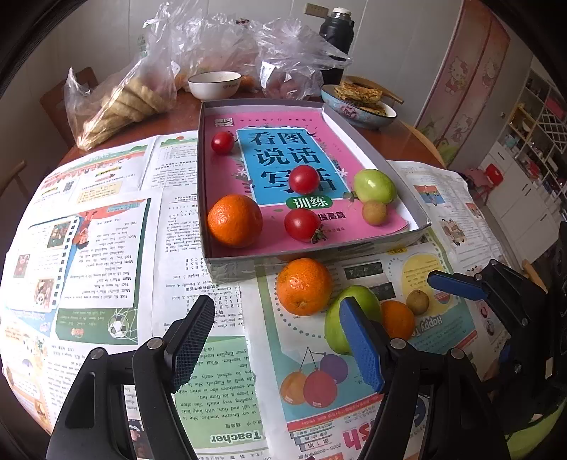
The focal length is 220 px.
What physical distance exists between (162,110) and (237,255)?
368mm

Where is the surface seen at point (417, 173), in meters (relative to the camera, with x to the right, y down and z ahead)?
(0.249, -0.123, 0.324)

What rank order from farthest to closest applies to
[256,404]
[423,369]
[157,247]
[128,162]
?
[128,162] → [157,247] → [256,404] → [423,369]

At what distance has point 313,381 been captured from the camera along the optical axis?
136 millimetres

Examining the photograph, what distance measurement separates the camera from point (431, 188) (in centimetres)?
31.0

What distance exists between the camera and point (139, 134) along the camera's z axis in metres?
0.291

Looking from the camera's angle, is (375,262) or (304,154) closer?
(375,262)

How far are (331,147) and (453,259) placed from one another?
24.0 centimetres

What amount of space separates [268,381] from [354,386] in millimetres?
66

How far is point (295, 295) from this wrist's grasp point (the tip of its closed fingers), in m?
0.016

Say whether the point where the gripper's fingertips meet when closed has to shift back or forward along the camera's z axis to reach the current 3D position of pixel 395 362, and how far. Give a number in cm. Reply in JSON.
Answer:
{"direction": "back", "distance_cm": 6.6}

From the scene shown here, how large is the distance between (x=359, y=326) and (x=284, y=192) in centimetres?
16.9

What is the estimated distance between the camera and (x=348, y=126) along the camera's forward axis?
0.997 feet

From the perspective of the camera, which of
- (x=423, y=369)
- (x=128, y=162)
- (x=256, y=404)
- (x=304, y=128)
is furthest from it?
(x=304, y=128)

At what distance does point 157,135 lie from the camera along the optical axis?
0.289m

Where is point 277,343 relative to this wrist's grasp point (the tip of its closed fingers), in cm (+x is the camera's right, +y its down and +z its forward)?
(-0.1, 4.0, 2.0)

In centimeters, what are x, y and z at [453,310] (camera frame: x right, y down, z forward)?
(19.8, 7.8, 18.2)

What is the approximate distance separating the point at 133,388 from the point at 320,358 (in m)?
0.147

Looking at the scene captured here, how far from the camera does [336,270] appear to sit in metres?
0.193

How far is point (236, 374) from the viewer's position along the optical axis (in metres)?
0.132

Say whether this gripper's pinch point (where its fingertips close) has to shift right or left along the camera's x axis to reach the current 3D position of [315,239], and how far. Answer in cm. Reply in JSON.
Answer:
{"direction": "right", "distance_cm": 2.9}

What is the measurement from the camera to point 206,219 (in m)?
0.183

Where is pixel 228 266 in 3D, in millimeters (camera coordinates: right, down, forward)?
(-35, 17, 149)

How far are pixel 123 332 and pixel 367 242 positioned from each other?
213 mm

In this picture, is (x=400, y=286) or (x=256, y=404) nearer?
(x=256, y=404)

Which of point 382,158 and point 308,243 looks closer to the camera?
point 308,243

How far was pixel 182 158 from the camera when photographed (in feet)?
0.848
